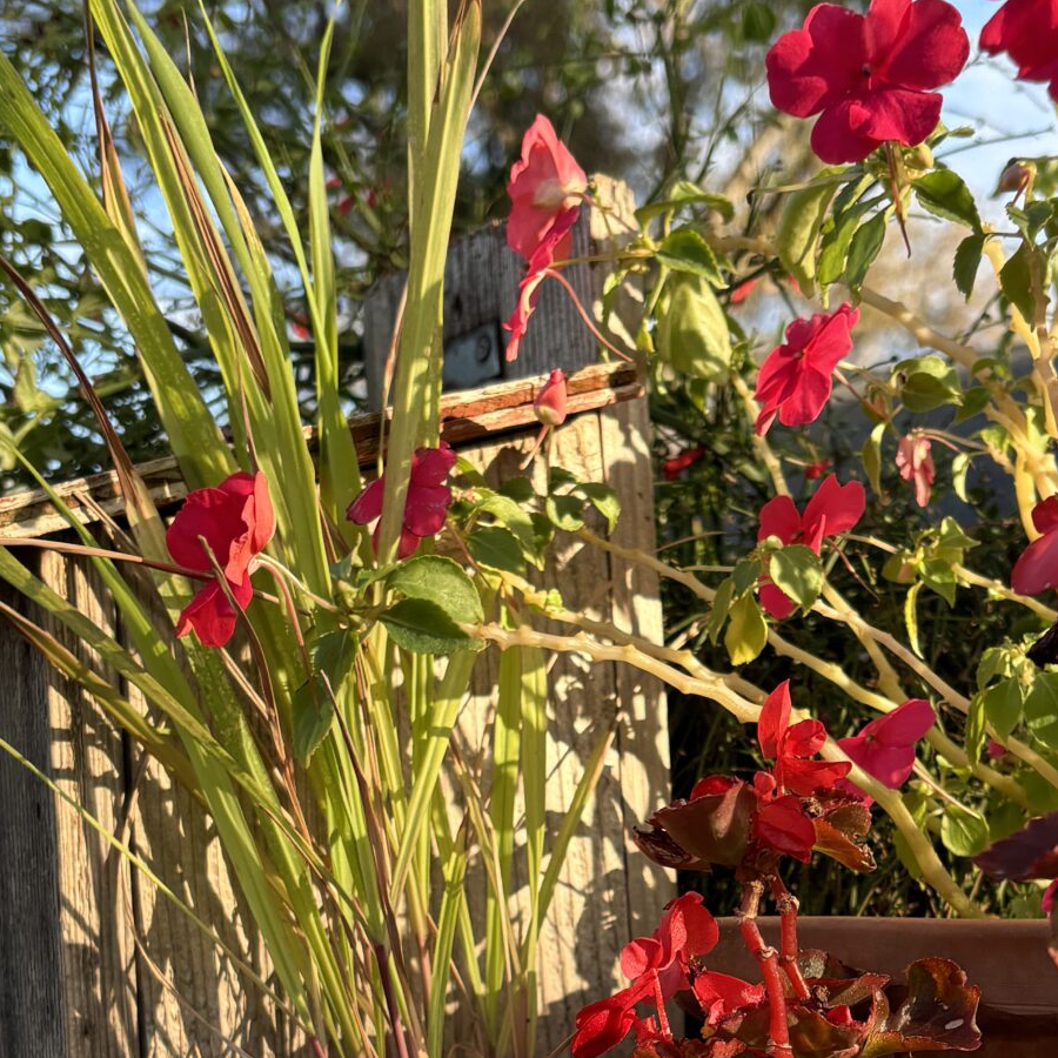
> What is the real-world size of the pink flower at 540,215 at its longest? Round it.
2 inches
> how far away is the wooden birdhouse at 161,1015 from the camera in this shot
Round it.
28 inches
